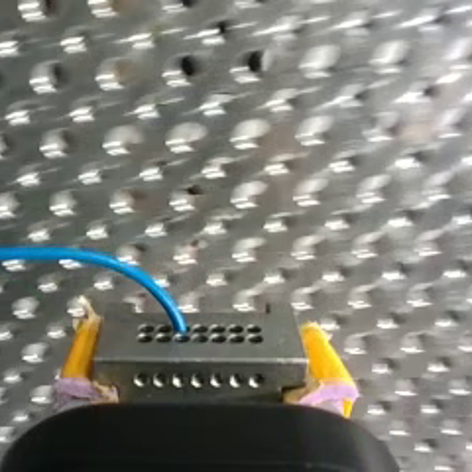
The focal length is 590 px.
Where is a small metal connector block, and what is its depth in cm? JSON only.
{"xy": [235, 360], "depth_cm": 12.1}
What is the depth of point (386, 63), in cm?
17.2
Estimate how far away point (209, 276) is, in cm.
20.7
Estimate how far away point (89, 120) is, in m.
0.184
